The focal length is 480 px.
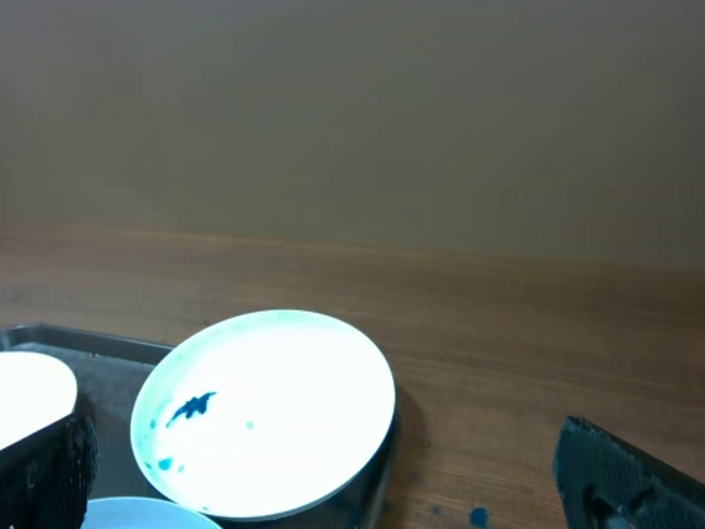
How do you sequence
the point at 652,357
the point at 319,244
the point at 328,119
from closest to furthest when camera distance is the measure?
the point at 652,357 → the point at 328,119 → the point at 319,244

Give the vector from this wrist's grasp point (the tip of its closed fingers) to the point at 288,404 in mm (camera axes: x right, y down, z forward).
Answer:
(-44, 74, 271)

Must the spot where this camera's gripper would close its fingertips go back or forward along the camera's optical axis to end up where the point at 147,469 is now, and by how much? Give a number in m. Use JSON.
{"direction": "forward", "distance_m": 0.192}

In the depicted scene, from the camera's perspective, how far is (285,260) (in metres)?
0.616

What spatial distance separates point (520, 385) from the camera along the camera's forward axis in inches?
15.44

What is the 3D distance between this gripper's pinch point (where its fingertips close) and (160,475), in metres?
0.257

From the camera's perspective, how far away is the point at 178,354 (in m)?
0.373

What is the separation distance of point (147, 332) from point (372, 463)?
10.67 inches

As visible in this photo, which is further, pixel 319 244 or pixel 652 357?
pixel 319 244

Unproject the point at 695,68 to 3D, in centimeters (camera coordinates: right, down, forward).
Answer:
(32.9, -18.8, 47.2)

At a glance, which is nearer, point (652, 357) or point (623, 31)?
point (652, 357)

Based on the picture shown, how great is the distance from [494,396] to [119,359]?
0.328 m

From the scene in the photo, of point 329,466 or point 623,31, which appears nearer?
point 329,466

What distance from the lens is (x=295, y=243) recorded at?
2.184 ft

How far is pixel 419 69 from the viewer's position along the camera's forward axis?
53.1 cm

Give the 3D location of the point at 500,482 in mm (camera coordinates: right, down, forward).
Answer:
(94, 139, 309)

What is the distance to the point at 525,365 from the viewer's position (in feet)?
1.364

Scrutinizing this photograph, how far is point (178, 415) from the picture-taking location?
0.345 meters

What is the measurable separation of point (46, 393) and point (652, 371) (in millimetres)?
503

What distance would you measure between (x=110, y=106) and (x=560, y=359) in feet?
2.104

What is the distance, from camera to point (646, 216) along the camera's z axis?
545mm

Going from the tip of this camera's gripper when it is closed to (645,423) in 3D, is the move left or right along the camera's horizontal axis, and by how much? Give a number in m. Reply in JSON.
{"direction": "right", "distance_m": 0.216}

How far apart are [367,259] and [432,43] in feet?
0.850

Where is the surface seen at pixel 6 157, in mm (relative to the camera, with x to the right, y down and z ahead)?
(-562, -173, 737)

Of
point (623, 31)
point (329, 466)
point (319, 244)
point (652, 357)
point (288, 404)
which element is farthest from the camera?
point (319, 244)

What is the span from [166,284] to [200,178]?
0.178 meters

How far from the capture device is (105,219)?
74.2 centimetres
